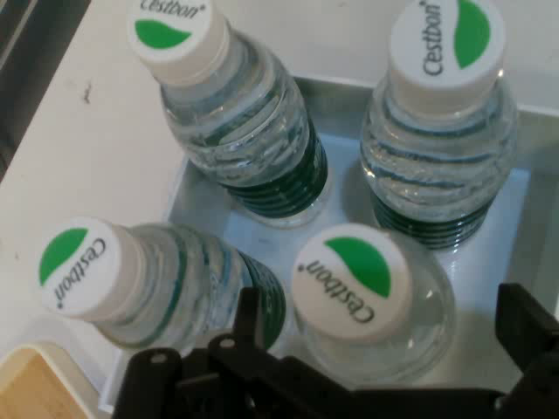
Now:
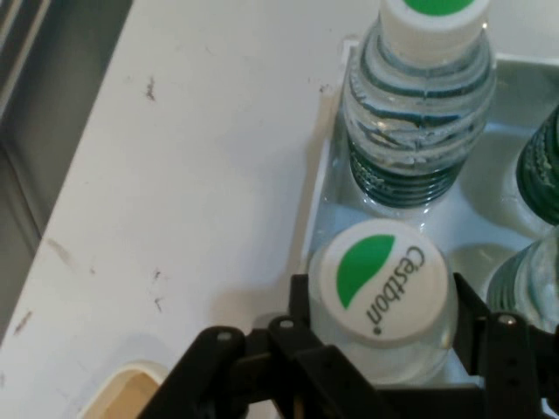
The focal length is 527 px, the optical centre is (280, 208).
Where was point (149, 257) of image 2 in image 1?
hidden
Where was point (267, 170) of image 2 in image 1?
[177, 175]
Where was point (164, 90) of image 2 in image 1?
[99, 95]
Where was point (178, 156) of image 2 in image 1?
[102, 157]
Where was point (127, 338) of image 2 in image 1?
[37, 320]
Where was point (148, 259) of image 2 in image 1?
hidden
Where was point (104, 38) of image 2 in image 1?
hidden
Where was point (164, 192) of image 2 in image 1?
[86, 189]
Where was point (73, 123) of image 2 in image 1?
hidden
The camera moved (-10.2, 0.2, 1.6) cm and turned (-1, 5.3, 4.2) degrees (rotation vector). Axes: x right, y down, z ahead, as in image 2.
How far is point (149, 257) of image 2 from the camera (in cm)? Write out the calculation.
In image 1: hidden, so can't triangulate
Depth by eye: about 35.9 cm
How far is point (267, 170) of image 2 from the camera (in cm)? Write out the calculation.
In image 1: (177, 175)
Lens distortion: small
With the camera's turn undone = (177, 175) rotated by (1, -5.3, -4.2) degrees = (123, 175)
Disparity in x = 123 - 267 = -144 px
Pixels from centre = 123 - 280 = -157 px
Depth = (focal length * move right - pixels from centre * move ahead) / disparity = (527 * (-10.2) - (-157) * 1.6) / (-144) = (-5375.4 - (-251.2)) / (-144) = -5124.2 / (-144) = 35.6 cm
